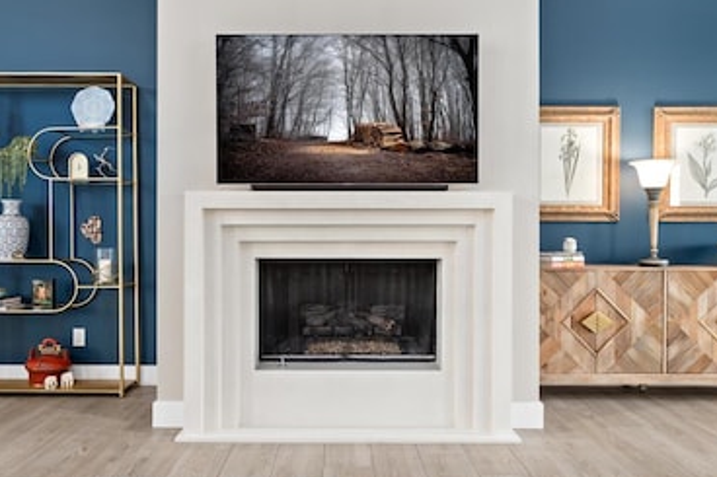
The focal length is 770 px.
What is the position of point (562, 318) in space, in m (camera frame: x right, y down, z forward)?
(1.17, 0.46, 4.47)

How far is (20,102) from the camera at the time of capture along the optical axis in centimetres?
491

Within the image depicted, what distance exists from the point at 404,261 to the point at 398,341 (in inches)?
15.8

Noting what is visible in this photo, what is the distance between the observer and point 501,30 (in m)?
3.91

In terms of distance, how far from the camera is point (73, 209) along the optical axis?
4876 mm

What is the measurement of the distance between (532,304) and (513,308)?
0.34 feet

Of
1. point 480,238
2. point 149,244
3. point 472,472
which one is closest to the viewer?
point 472,472

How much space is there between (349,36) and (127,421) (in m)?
2.24

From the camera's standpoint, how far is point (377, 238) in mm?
3722

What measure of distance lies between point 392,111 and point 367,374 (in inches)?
49.9

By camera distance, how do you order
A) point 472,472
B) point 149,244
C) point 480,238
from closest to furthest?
point 472,472 < point 480,238 < point 149,244

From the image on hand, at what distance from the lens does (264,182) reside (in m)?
3.68

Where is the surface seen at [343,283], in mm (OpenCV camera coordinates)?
(-75, 225, 3863)

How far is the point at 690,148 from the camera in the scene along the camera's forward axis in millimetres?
4977

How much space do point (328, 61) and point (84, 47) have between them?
6.89 ft

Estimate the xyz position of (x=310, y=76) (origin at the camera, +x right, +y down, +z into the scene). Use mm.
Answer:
(-227, -765, 3630)

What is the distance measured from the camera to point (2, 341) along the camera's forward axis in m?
4.90

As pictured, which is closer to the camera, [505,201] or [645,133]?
[505,201]

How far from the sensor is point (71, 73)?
16.0ft

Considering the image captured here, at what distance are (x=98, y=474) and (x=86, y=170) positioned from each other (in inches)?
90.1

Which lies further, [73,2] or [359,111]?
[73,2]

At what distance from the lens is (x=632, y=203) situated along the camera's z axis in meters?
4.98

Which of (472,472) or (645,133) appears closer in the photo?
(472,472)
